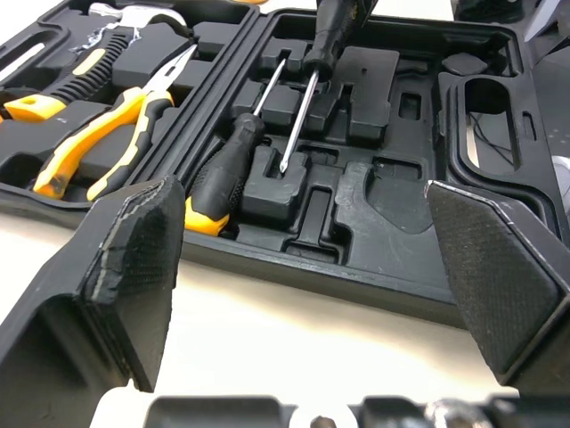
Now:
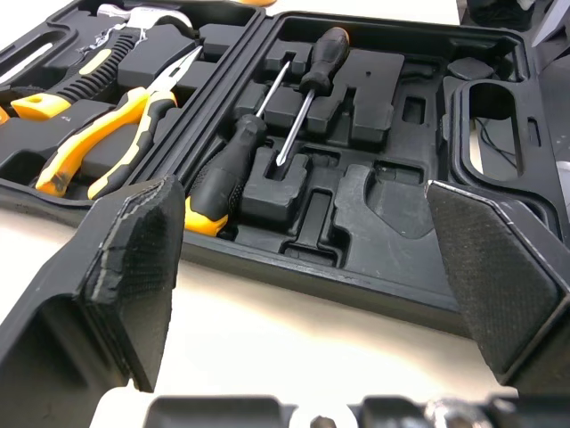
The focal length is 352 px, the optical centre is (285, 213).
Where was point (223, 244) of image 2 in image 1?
[226, 244]
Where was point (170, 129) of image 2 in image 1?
[168, 129]
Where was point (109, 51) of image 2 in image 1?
[102, 50]
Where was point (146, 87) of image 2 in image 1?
[142, 87]
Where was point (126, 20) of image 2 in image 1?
[119, 19]
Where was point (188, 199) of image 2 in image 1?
[189, 199]
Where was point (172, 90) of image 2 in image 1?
[168, 89]
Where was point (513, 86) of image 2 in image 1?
[507, 80]
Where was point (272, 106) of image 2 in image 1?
[269, 104]
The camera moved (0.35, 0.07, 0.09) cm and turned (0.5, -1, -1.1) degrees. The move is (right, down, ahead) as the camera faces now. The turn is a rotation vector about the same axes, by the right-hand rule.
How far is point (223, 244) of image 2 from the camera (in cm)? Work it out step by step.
Match in image 1: (226, 244)
Lens distortion: small
With the camera's turn undone = (226, 244) rotated by (-0.5, 1, 1.1) degrees = (232, 246)
Shift in x = 232 - 223 = 9 px, too small to triangulate
Depth by eye ≈ 16.1 cm
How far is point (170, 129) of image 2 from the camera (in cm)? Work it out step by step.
Match in image 1: (168, 129)
Lens distortion: small
With the camera's turn undone = (168, 129) rotated by (-0.5, 1, 1.1) degrees = (177, 131)
Shift in x = 177 - 170 = 7 px, too small to triangulate
Depth by eye ≈ 20.6 cm
